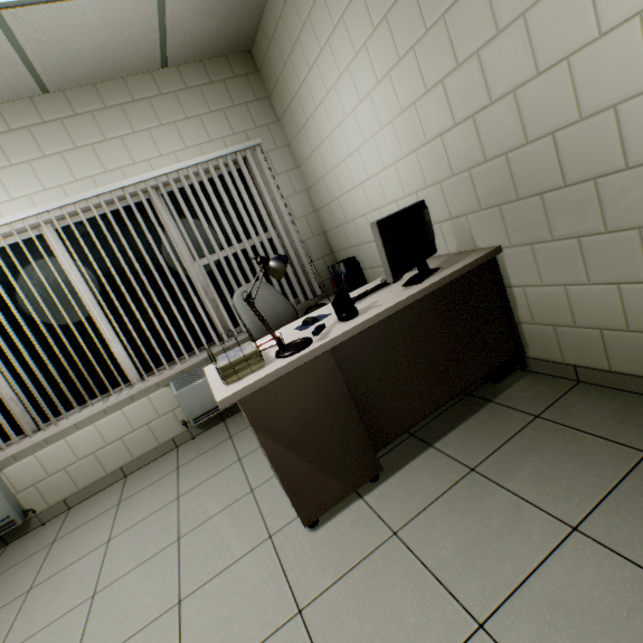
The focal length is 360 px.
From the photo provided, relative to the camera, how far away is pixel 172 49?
10.3 feet

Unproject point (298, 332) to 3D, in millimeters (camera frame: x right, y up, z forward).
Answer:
(-138, -68, 2144)

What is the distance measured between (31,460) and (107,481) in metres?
0.64

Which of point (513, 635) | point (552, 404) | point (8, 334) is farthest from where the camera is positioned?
point (8, 334)

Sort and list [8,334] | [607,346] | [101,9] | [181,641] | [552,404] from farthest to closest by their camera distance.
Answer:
[8,334], [101,9], [552,404], [607,346], [181,641]

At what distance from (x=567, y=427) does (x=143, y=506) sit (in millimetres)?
2941

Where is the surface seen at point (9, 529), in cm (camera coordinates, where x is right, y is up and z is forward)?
(-260, -174, 305)

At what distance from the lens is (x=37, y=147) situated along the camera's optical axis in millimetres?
3070

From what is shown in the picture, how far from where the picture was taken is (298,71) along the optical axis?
311 cm

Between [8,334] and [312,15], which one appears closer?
[312,15]

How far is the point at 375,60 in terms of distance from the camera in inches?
91.0

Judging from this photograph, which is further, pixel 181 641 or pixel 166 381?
pixel 166 381

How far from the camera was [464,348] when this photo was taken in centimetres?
218

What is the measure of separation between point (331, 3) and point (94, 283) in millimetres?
3023

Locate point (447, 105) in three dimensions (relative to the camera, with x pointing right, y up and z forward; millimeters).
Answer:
(714, 1215, 1999)

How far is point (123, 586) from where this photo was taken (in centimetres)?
204

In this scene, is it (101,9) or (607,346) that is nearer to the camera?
(607,346)

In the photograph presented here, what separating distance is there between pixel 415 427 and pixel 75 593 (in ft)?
7.46

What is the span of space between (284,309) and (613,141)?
243cm

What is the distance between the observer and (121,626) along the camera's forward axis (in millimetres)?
1782

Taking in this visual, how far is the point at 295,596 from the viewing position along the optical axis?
154cm

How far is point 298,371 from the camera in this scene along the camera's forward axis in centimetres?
174

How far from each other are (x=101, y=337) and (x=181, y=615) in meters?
2.61
